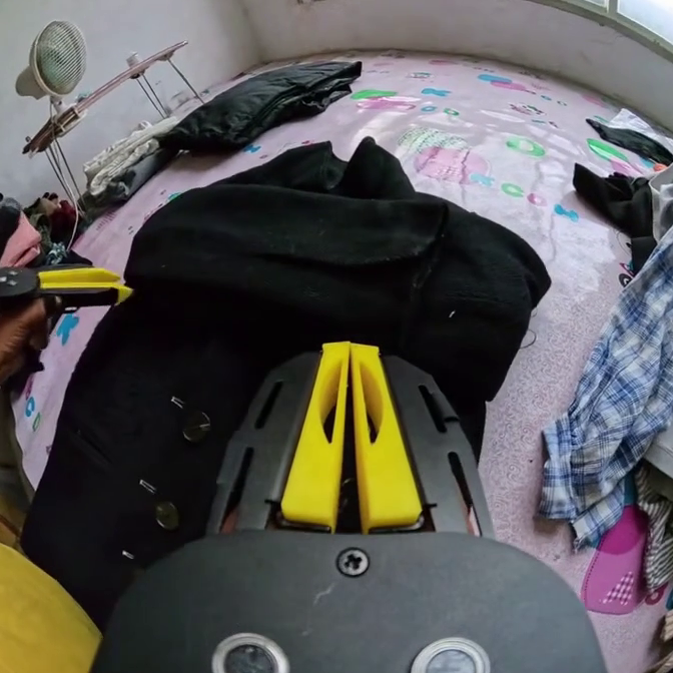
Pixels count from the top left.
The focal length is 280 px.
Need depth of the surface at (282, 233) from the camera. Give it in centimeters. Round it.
27 centimeters
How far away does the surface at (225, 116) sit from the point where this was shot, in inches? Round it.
23 inches
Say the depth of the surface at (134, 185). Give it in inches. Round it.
26 inches
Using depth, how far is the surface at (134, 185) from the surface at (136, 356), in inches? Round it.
28 inches
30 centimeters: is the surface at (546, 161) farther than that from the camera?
yes
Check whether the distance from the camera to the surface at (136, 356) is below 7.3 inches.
no
